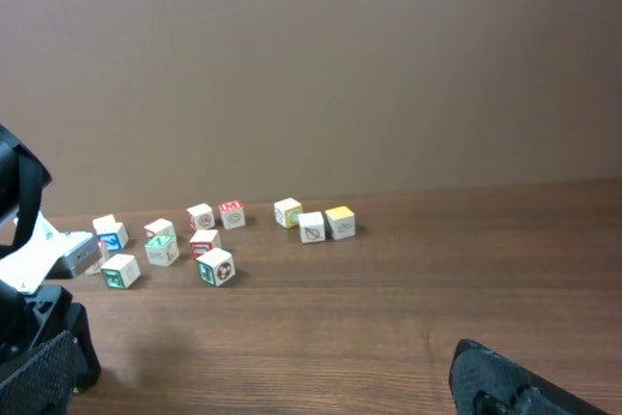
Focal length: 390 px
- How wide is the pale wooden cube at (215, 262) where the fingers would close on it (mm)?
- 45 millimeters
